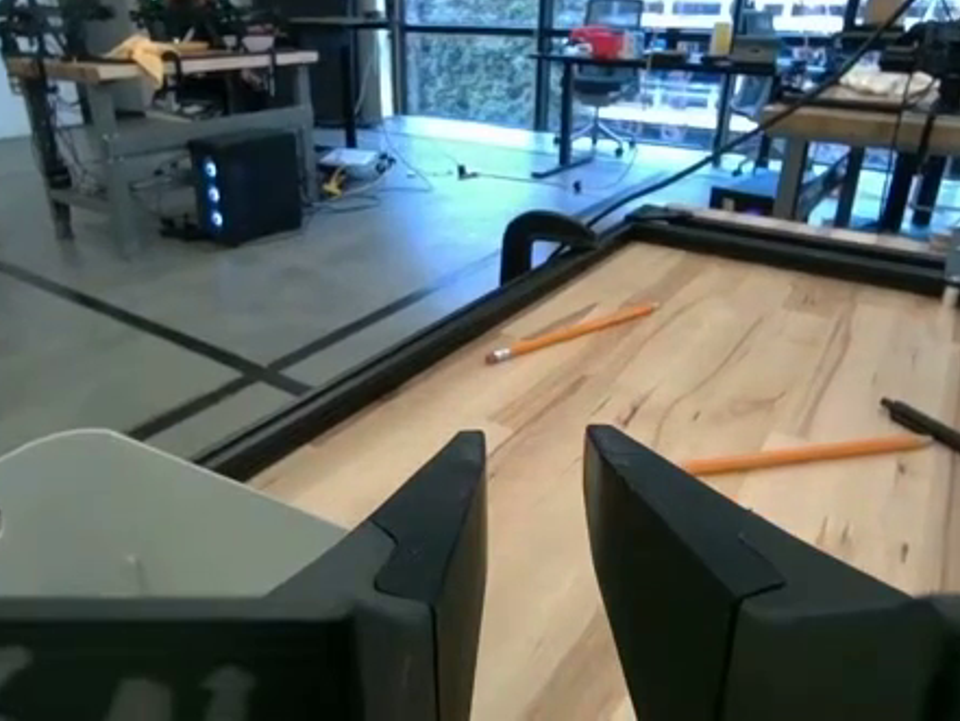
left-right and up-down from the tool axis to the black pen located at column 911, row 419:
0.269 meters right and 0.144 meters down
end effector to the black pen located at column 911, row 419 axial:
0.302 meters
